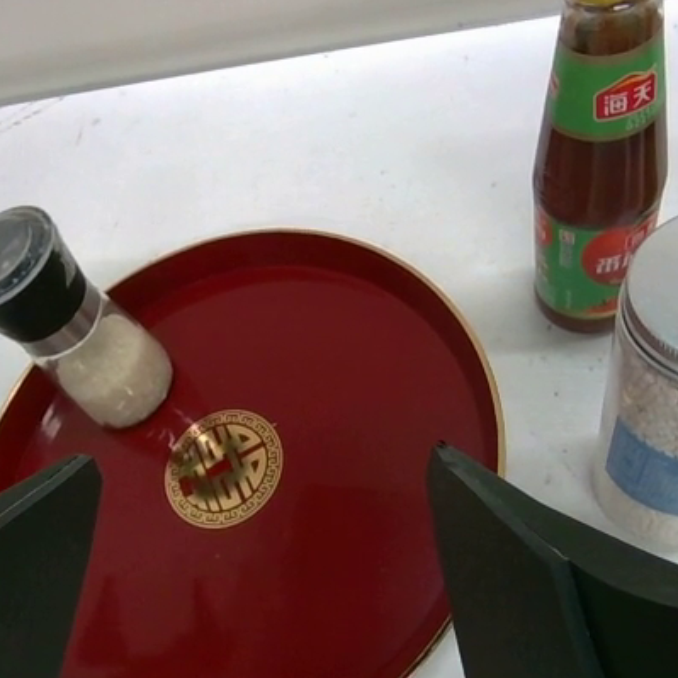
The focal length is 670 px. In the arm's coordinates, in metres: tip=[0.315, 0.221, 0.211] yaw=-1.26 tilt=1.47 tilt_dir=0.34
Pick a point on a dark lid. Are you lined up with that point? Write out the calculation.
Dark lid: at (11, 276)
Going straight down, the gripper lands at: (409, 641)
Gap right in the picture ≈ -0.142 m
Gap up in the picture ≈ 0.144 m
Picture right, in the arm's axes = (cos(yaw), sin(yaw)) = (cos(-1.26), sin(-1.26)) = (0.306, -0.952)
Picture up, in the arm's axes = (-sin(yaw), cos(yaw)) = (0.952, 0.306)
Move = gap right * picture right + gap up * picture up = -0.142 * (0.306, -0.952) + 0.144 * (0.952, 0.306) = (0.094, 0.179) m
Goal = tip + move = (0.315, 0.221) + (0.094, 0.179) = (0.409, 0.400) m
Length of the move = sqrt(0.094^2 + 0.179^2) = 0.202 m
Lined up (within 0.02 m)? 0.202 >= 0.02, so no
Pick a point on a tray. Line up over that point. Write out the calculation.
Tray: at (264, 595)
Going straight down, the gripper lands at: (409, 641)
Gap right in the picture ≈ -0.069 m
Gap up in the picture ≈ 0.030 m
Picture right, in the arm's axes = (cos(yaw), sin(yaw)) = (cos(-1.26), sin(-1.26)) = (0.306, -0.952)
Picture up, in the arm's axes = (-sin(yaw), cos(yaw)) = (0.952, 0.306)
Move = gap right * picture right + gap up * picture up = -0.069 * (0.306, -0.952) + 0.030 * (0.952, 0.306) = (0.007, 0.075) m
Goal = tip + move = (0.315, 0.221) + (0.007, 0.075) = (0.322, 0.296) m
Length of the move = sqrt(0.007^2 + 0.075^2) = 0.075 m
Lined up before moving (within 0.02 m)? 0.075 >= 0.02, so no
